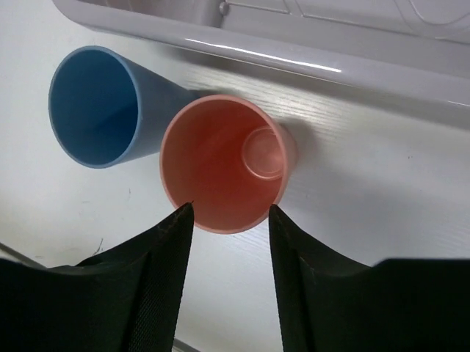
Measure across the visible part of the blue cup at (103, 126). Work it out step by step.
Actual span ~ 8.4 cm
Edges: (84, 165), (137, 64)
Apparent span = sqrt((137 - 84)**2 + (165 - 64)**2) = 114 px
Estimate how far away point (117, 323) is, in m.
0.063
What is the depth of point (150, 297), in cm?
8.2
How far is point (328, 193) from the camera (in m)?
0.280
